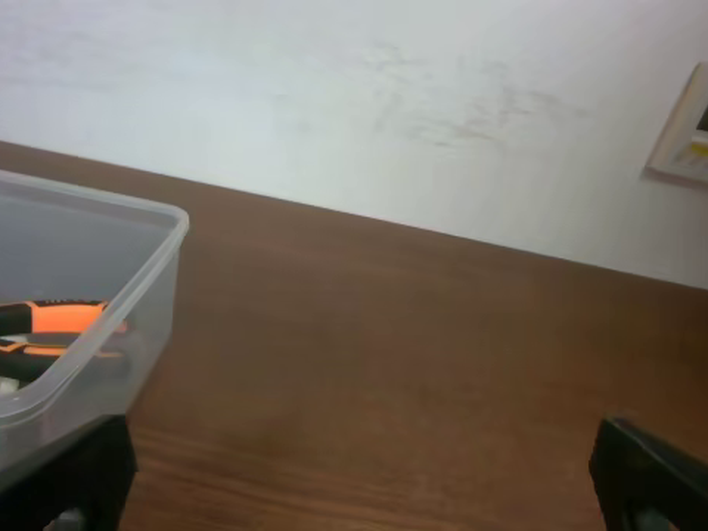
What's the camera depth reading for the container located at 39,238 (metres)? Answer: The camera is 0.330 meters from the container located at 39,238.
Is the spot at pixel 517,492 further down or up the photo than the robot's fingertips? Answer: The spot at pixel 517,492 is further down in the photo.
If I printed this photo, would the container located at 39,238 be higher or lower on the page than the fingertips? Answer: In the photo, the container located at 39,238 appears higher than the fingertips.
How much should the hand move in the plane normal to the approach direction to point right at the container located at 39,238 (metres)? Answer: To line the gripper up with the container located at 39,238 in its own frame, it should move 0.223 meters left and 0.050 meters down.
